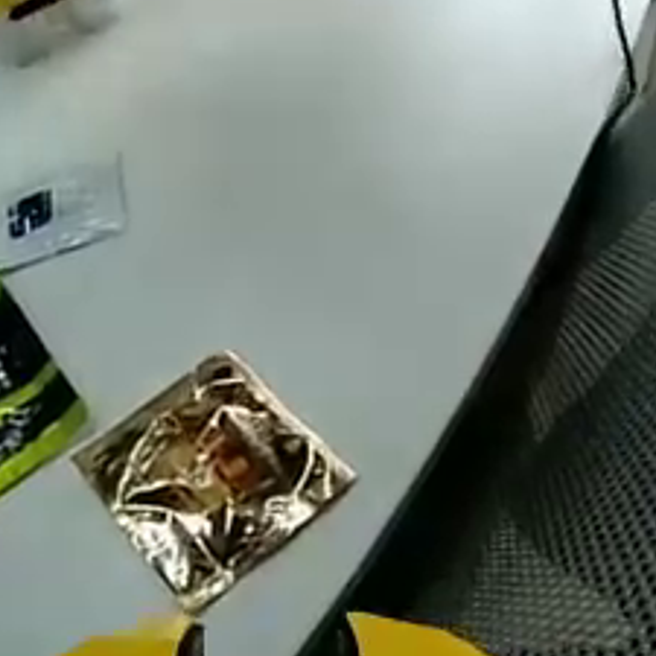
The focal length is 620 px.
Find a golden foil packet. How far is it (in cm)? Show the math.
Location: (208, 476)
Edge pixels: (131, 538), (290, 414)
Size in pixels = sqrt((290 - 131)**2 + (538 - 414)**2) = 202 px
Physical size ~ 6.0 cm
Depth = focal length * physical size / size in pixels = 620 * 6.0 / 202 = 18.4 cm
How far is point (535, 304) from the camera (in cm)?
21.6
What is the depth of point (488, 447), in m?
0.189
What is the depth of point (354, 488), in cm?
17.0
